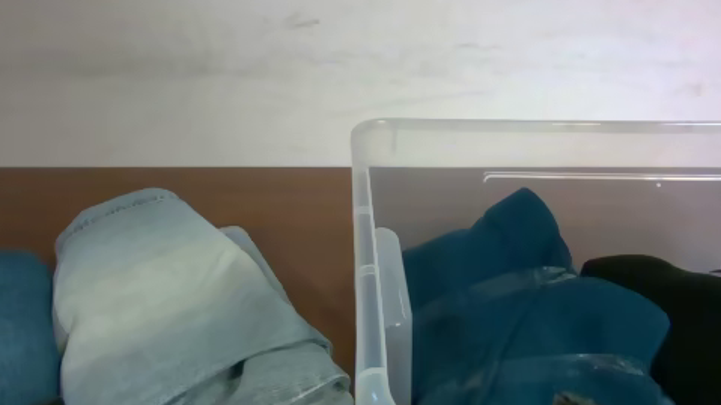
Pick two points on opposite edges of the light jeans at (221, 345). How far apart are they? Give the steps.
True size: about 15.1 cm
Opposite edges: (62, 367), (319, 333)
Apparent size = sqrt((319 - 62)^2 + (367 - 333)^2) = 259 px
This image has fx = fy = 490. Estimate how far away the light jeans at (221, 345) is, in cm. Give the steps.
Depth = focal length * true size / apparent size = 490 * 15.1 / 259 = 28.6 cm
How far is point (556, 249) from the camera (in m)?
0.298
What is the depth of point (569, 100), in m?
0.570
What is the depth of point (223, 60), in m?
0.561
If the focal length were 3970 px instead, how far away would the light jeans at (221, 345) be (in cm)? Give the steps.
Depth = focal length * true size / apparent size = 3970 * 15.1 / 259 = 231.5 cm
